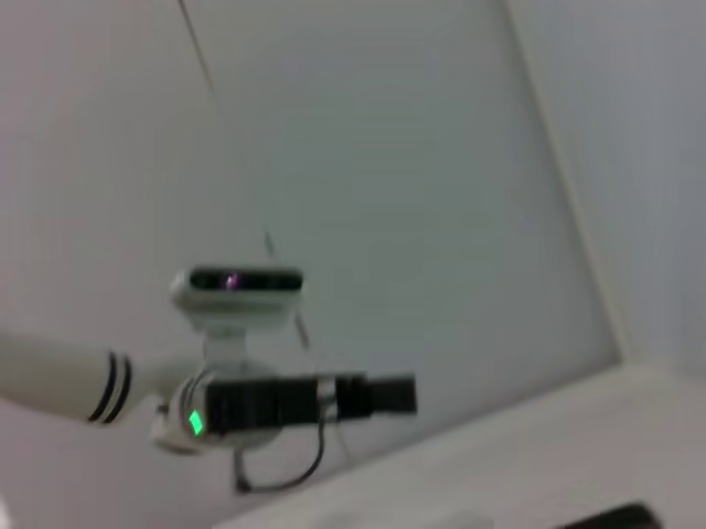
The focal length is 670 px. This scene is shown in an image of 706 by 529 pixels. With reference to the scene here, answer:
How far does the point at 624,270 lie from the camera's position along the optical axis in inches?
30.66

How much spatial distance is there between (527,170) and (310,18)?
322 mm

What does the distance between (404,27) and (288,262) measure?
0.316 m

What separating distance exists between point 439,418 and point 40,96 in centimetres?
59.6

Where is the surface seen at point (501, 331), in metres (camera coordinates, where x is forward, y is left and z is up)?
(0.844, -0.178, -0.082)

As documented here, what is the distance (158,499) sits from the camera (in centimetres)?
78.9

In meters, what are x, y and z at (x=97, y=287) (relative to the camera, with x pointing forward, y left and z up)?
(0.765, 0.299, -0.024)

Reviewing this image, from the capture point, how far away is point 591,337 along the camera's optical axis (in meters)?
0.862

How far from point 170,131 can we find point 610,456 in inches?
22.59

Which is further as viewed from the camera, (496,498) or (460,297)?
(460,297)

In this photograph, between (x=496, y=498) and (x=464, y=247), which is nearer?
(x=496, y=498)

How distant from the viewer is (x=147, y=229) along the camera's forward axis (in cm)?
77.1

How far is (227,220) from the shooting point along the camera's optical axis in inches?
30.89

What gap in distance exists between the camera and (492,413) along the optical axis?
83.7cm

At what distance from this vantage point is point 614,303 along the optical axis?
825mm

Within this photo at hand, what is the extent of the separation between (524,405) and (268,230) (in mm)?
373

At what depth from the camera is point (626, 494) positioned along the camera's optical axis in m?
0.539

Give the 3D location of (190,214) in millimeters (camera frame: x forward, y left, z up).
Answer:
(777, 198, 60)

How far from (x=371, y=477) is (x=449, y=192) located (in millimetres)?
350

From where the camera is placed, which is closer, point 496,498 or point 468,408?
point 496,498

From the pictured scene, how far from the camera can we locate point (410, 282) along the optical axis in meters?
0.823
